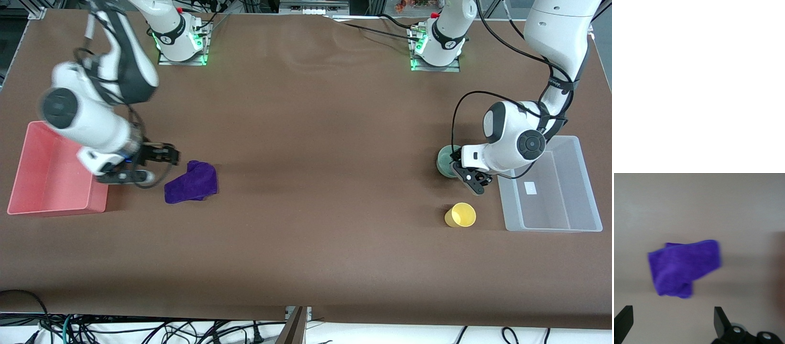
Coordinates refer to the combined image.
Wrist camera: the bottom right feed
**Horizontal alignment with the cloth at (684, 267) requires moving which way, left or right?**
From the hand's current position, the cloth at (684, 267) is to the right.

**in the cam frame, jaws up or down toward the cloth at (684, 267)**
Seen from the hand camera, aiming at the cloth at (684, 267) calls for a shift up.

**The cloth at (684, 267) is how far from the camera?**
The depth of the cloth at (684, 267) is 33 cm.

